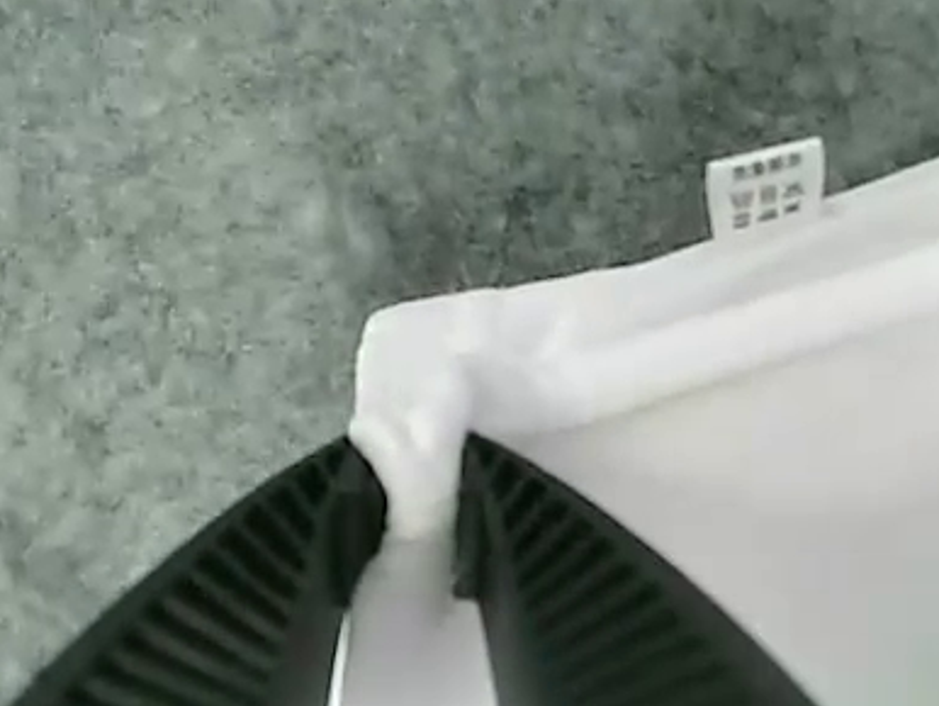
wondering how long the small tag at (765, 186) is
Answer:
1.5 cm
